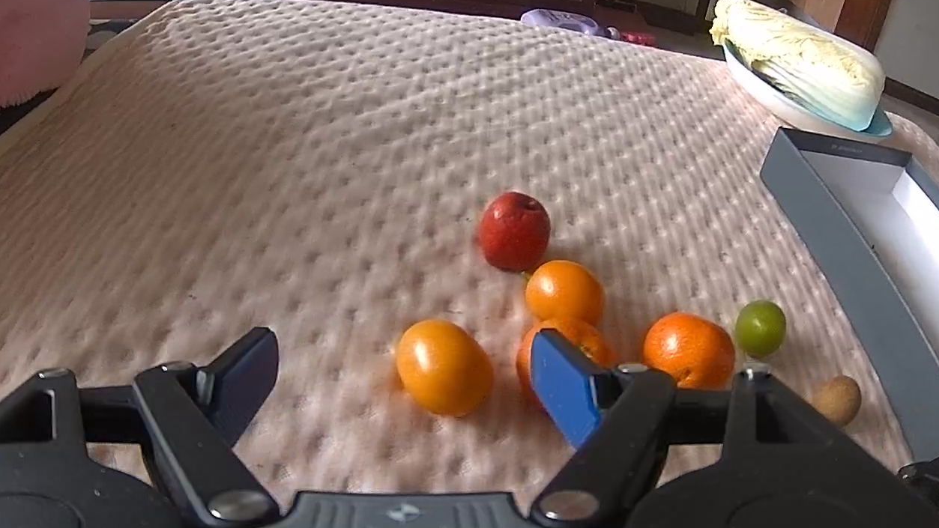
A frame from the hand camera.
The red apple at (x=512, y=230) width? Round it. Answer in a sentence.
Answer:
My estimate is 0.03 m.
Say which is more distant from the camera: the orange at (x=692, y=348) or the red apple at (x=512, y=230). Tell me briefly.
Answer:
The red apple, I'd say.
